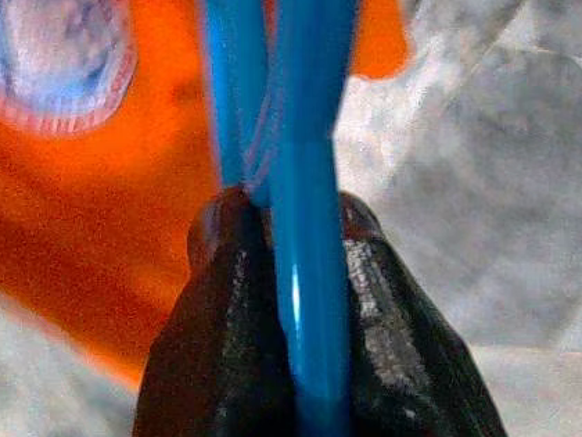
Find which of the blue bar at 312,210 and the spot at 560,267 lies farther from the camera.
The spot at 560,267.
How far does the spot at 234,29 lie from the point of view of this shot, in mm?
About 90 millimeters.
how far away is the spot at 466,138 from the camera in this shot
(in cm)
About 87.7 centimeters.
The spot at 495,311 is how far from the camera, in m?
About 0.779 meters.
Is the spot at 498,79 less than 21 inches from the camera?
No.
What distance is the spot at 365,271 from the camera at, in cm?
About 6.8 centimeters.
